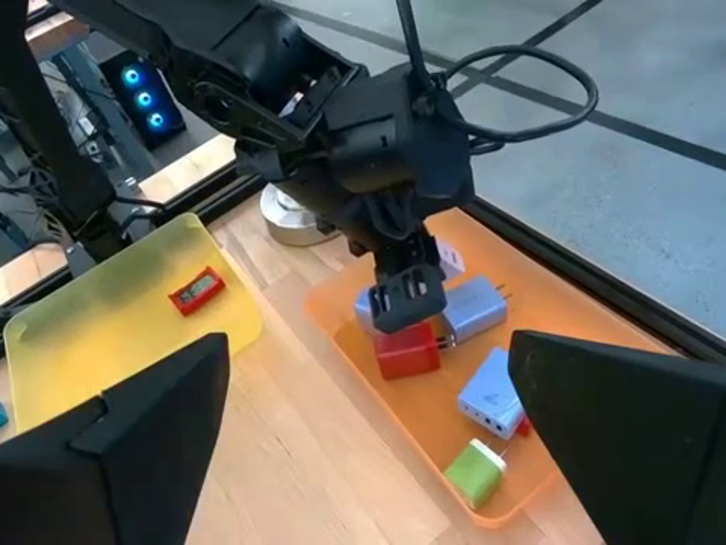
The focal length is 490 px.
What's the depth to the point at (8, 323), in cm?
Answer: 52.6 centimeters
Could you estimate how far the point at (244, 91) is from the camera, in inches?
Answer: 10.8 inches
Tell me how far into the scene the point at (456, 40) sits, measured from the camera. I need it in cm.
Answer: 259.5 centimeters
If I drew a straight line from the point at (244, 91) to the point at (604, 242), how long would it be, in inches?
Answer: 60.5 inches
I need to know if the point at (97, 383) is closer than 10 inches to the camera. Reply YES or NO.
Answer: NO
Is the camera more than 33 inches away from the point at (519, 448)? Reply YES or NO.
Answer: NO
